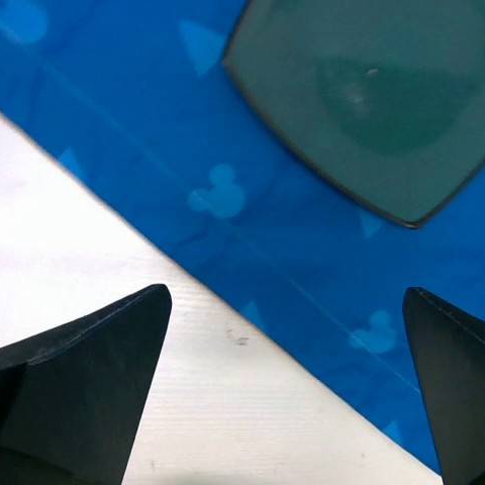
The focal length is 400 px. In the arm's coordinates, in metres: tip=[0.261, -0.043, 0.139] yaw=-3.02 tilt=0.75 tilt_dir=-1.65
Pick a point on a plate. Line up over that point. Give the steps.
Plate: pixel (386, 91)
Going straight down, the gripper lands at: (259, 245)
Error right in the image ≈ 0.083 m
Error up in the image ≈ 0.104 m
Image right, in the arm's axes = (cos(yaw), sin(yaw)) = (cos(-3.02), sin(-3.02)) = (-0.993, -0.121)
Image up, in the arm's axes = (-sin(yaw), cos(yaw)) = (0.121, -0.993)
Move = error right * image right + error up * image up = 0.083 * (-0.993, -0.121) + 0.104 * (0.121, -0.993) = (-0.070, -0.113) m
Goal = tip + move = (0.261, -0.043) + (-0.070, -0.113) = (0.191, -0.156) m
Distance to move = sqrt((-0.070)^2 + (-0.113)^2) = 0.133 m
Lined up before the move (within 0.02 m)? 0.133 >= 0.02, so no
